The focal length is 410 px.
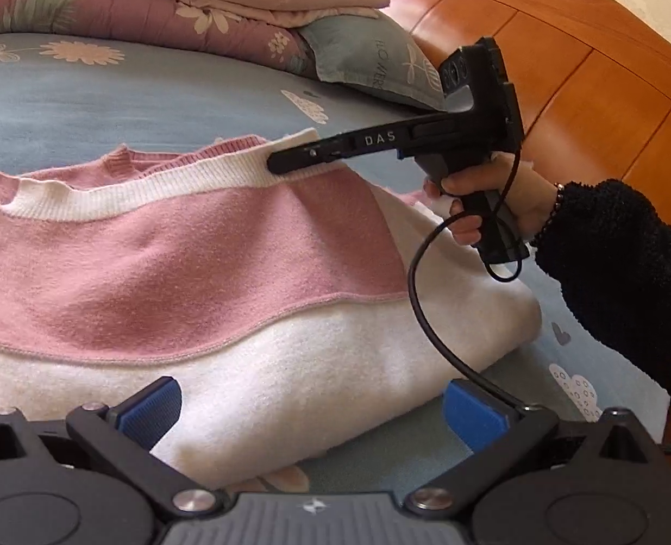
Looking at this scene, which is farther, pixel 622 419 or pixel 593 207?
pixel 593 207

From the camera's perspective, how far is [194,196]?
24.1 centimetres

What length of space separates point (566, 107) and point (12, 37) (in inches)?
45.40

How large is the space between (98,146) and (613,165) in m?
0.934

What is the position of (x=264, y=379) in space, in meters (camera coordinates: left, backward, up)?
(0.029, -0.159, -0.043)

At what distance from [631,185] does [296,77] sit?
2.523 ft

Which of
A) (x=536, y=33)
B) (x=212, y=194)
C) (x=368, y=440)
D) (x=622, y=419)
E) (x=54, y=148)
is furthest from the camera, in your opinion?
(x=536, y=33)

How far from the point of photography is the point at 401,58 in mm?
853

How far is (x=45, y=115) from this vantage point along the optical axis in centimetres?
30.5

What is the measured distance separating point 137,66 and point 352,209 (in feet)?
1.529

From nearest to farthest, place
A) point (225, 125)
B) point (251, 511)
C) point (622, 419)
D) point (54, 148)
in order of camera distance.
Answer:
point (251, 511) → point (622, 419) → point (54, 148) → point (225, 125)

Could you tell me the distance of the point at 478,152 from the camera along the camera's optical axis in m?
0.275

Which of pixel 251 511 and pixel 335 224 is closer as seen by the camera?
pixel 251 511

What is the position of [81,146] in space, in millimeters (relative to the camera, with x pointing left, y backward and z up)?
(223, -296, 114)

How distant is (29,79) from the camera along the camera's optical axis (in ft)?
1.125

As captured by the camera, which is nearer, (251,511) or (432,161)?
(251,511)

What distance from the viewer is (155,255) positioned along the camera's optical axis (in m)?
0.204

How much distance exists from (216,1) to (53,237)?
0.733m

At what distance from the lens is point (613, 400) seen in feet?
1.250

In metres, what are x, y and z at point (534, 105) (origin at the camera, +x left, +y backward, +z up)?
(-0.491, -0.845, 0.408)

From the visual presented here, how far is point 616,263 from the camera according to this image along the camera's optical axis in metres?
0.261

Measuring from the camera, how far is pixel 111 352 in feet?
0.538

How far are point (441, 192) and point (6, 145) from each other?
37.0cm
